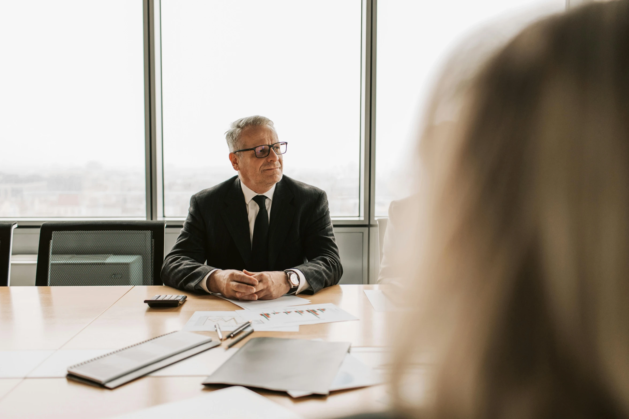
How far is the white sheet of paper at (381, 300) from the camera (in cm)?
147.4
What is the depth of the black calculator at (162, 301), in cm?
137.5
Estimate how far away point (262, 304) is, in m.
1.432
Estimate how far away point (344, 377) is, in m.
0.859
